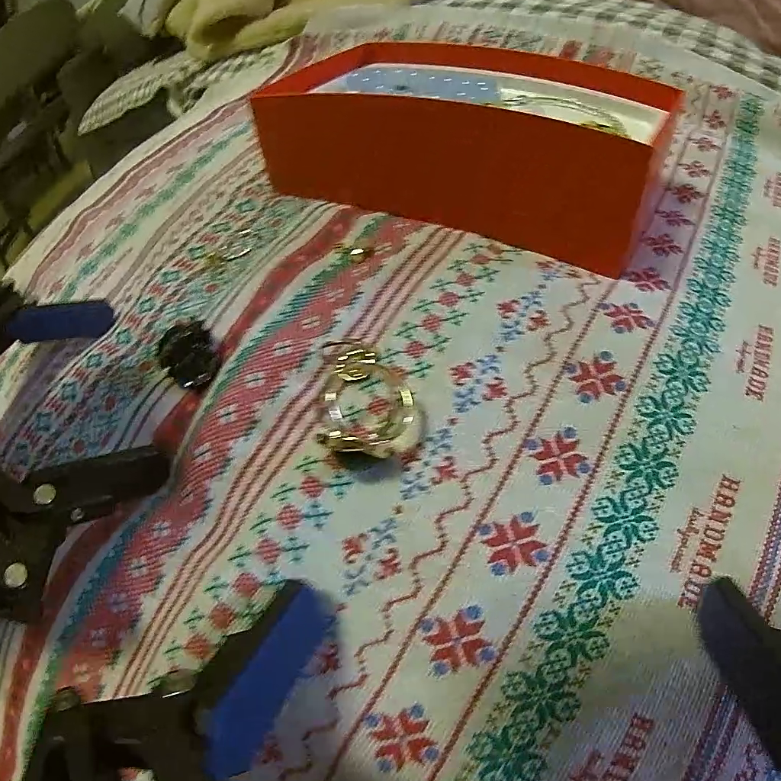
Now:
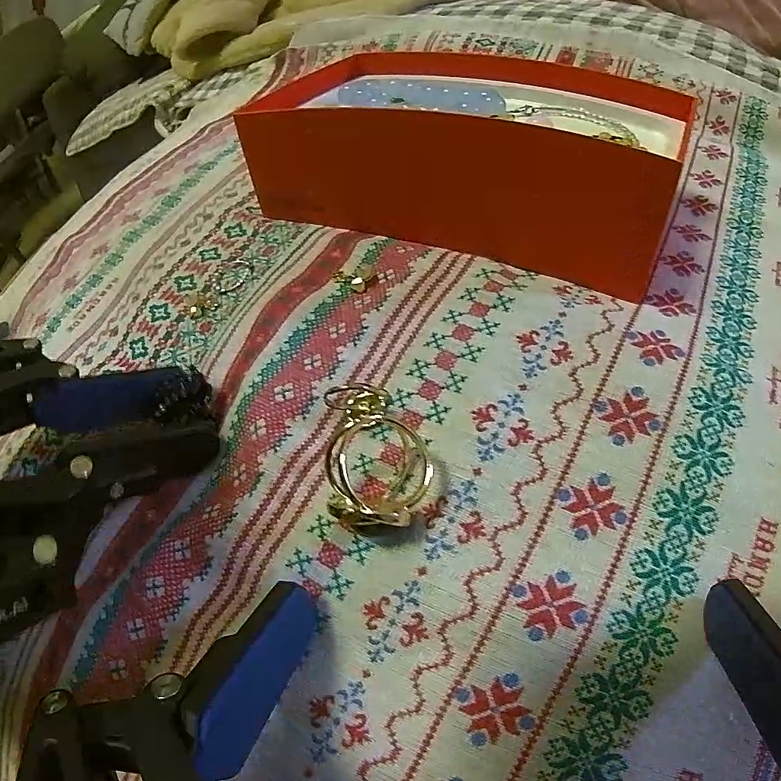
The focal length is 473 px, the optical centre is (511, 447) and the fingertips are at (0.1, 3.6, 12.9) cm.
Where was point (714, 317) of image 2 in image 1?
[688, 294]
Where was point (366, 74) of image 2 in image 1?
[375, 62]
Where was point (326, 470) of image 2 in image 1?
[317, 418]
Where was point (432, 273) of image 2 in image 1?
[425, 246]
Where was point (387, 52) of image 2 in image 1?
[396, 41]
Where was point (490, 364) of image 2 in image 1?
[471, 327]
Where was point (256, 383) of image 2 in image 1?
[257, 338]
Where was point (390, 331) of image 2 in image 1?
[384, 296]
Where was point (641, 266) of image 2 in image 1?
[621, 245]
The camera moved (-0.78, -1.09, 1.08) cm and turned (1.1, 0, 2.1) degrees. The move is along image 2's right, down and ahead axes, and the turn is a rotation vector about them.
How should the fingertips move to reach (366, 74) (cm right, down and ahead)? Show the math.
Match in image 1: (375, 62)
Lens distortion: too large to triangulate
Depth by eye ≈ 18.9 cm
Right of the camera ≈ -8.0 cm
Down from the camera ≈ -20.5 cm
Offset = (right, down, depth) - fingertips = (-8.0, -20.5, 18.9) - (0.1, 3.6, 12.9) = (-8.1, -24.1, 6.0) cm
Between the fingers? no
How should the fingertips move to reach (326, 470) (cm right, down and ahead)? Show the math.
Match in image 1: (317, 418)
Lens distortion: too large to triangulate
Depth by eye ≈ 12.4 cm
Right of the camera ≈ -5.1 cm
Down from the camera ≈ 0.6 cm
Offset = (right, down, depth) - fingertips = (-5.1, 0.6, 12.4) - (0.1, 3.6, 12.9) = (-5.2, -3.0, -0.5) cm
Between the fingers? no
